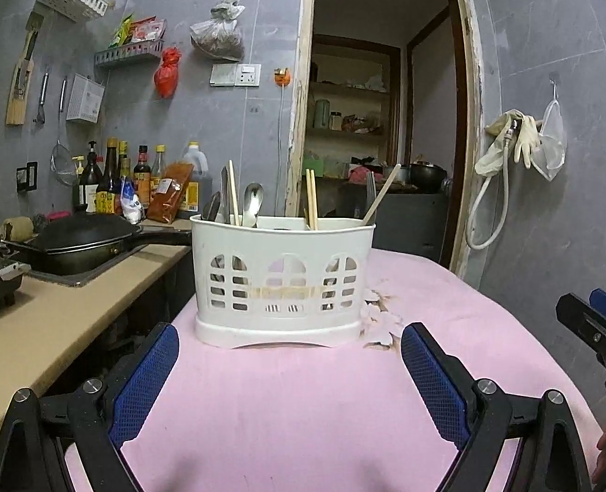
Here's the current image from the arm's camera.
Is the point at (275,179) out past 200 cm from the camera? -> No
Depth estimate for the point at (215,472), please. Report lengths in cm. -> 12.6 cm
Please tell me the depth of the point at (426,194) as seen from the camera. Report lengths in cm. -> 135.4 cm
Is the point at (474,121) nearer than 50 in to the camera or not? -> Yes
